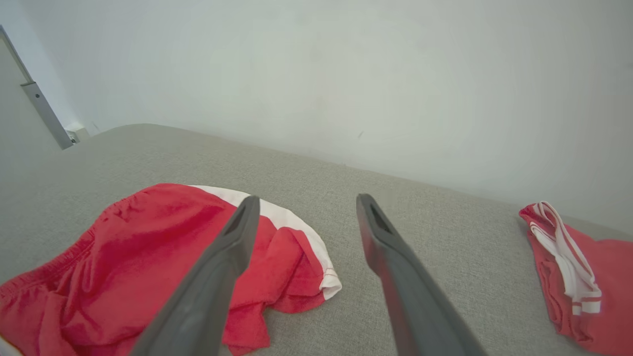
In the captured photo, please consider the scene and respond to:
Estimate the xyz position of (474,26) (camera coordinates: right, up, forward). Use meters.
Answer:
(0.247, 0.268, 0.371)

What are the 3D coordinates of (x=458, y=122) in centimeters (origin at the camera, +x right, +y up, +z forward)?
(26.5, 13.9, 45.6)

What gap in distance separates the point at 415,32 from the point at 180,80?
0.574m

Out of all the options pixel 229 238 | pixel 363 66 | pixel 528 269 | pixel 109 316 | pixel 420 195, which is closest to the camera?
pixel 229 238

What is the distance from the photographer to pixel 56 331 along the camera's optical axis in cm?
17.1

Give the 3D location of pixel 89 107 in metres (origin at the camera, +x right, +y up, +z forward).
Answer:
(-0.812, 0.317, 0.827)

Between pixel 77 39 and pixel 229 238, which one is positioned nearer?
pixel 229 238

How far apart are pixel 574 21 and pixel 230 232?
1.759ft

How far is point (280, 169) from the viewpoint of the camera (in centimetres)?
40.7

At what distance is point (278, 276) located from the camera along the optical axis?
0.208m

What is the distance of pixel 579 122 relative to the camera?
1.264 ft

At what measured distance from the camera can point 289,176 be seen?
391 mm

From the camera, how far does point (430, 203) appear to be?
1.160 feet

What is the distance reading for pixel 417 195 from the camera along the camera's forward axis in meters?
0.368

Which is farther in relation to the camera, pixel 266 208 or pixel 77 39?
pixel 77 39

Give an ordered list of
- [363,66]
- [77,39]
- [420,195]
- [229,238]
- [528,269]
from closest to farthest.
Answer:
[229,238], [528,269], [420,195], [363,66], [77,39]

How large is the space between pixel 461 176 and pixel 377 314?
40.8 cm

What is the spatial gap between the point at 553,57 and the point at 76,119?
4.628 ft

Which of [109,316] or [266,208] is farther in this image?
[266,208]

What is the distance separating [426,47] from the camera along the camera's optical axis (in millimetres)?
409

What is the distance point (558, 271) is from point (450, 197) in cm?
15.6

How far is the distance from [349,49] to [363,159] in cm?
22.7

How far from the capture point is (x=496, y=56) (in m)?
0.381
